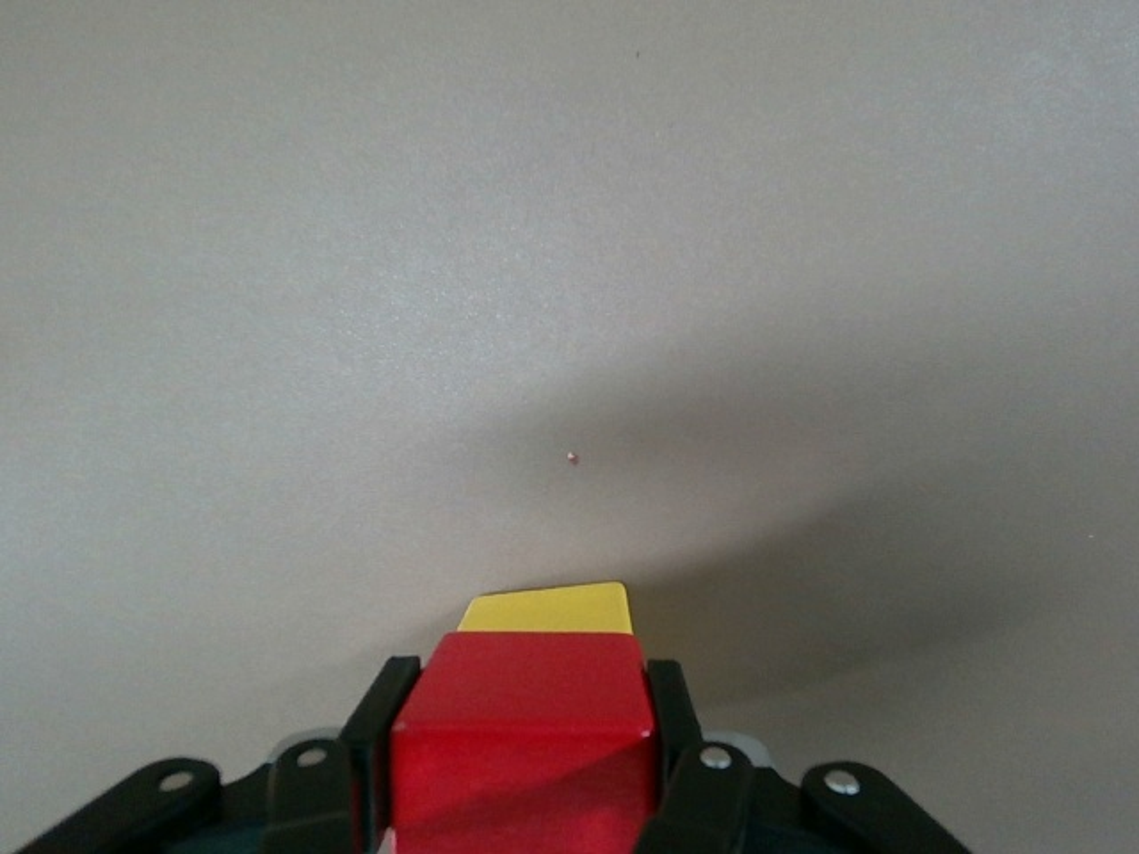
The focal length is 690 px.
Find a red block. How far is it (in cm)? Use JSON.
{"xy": [516, 739], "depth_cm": 12.0}
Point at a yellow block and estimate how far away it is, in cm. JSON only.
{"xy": [547, 609], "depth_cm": 20.3}
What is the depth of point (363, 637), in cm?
22.5
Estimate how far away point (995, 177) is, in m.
0.202
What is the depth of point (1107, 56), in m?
0.198
